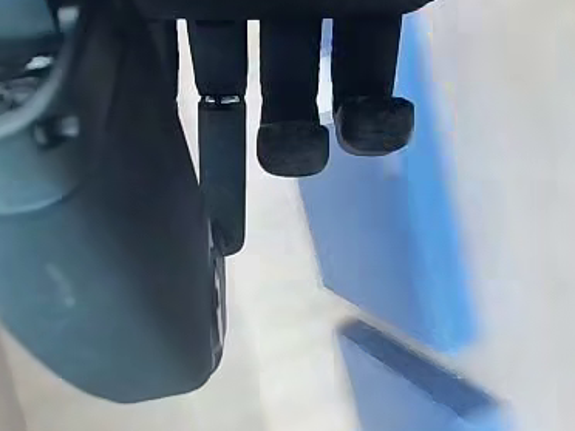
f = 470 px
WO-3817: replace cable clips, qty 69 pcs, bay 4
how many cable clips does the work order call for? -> The work order calls for 69 pcs.
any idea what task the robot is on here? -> It's not certain from one frame, but the hand may be reaching towards or handling the flat blue pieces.
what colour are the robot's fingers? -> black
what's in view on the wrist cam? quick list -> A dark robot hand with several fingers, some flat blue pieces, and a pale surface behind them.
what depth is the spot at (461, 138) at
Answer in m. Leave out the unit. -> 0.292
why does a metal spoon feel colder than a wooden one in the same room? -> Metal conducts heat away from your skin faster than wood does, so it feels colder at the same temperature.
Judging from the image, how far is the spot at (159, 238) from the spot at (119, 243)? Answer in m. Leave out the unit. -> 0.008
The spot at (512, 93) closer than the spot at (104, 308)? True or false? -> False.
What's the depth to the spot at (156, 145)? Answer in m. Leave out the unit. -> 0.066
